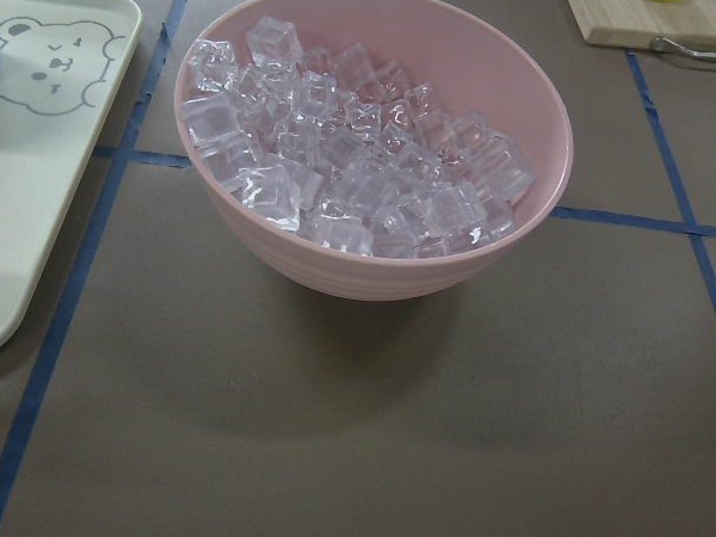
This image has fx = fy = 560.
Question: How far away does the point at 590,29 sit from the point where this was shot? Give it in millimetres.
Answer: Looks like 500 millimetres.

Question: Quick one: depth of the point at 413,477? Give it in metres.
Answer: 0.276 metres, roughly.

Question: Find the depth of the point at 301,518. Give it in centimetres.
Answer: Close to 25.8 centimetres.

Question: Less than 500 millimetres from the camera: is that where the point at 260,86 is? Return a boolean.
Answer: true

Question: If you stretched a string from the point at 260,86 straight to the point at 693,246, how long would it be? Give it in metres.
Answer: Roughly 0.311 metres in a straight line.

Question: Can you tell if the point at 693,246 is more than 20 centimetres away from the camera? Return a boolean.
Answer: true

